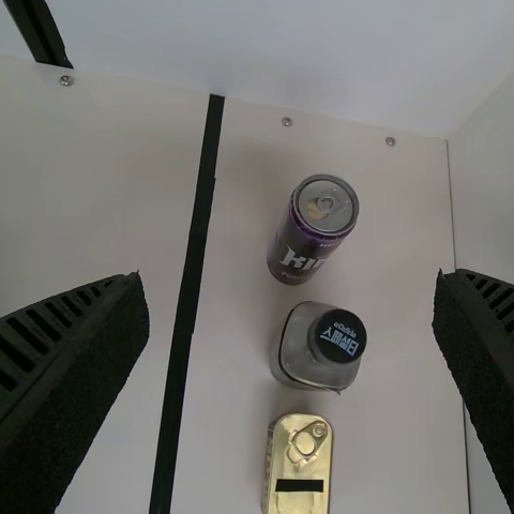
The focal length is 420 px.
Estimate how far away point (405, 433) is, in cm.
44.8
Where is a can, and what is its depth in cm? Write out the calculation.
Pixel: (321, 214)
Opposite edges: (282, 218), (341, 242)
Size in the image = √((341 - 282)² + (242 - 218)²) = 64 px
Actual size ≈ 5.4 cm
Distance from the camera = focal length · actual size / size in the image = 420 · 5.4 / 64 = 35.4 cm
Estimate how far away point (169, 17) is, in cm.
41.8
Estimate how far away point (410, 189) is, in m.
0.55
